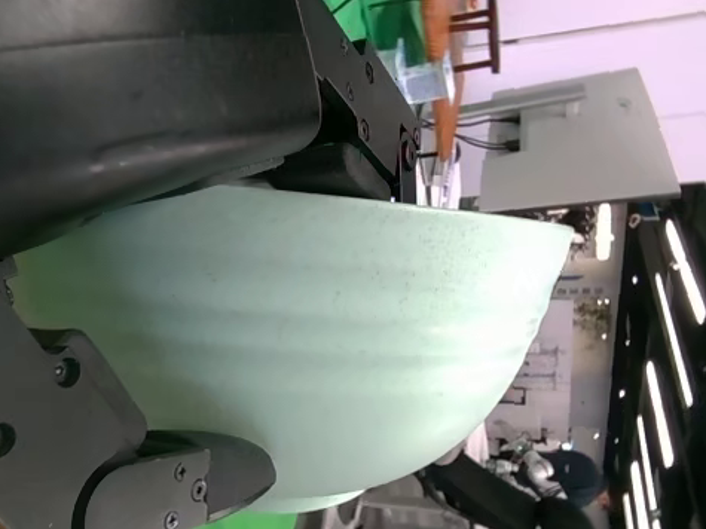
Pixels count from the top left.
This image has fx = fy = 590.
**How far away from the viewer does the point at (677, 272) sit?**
473.8 cm

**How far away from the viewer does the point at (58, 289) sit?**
11.6 cm

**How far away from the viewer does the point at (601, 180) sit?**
108.1 cm

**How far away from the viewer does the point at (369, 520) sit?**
301.7 cm

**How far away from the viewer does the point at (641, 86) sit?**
130.0 cm

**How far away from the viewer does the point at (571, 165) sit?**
113.1 cm

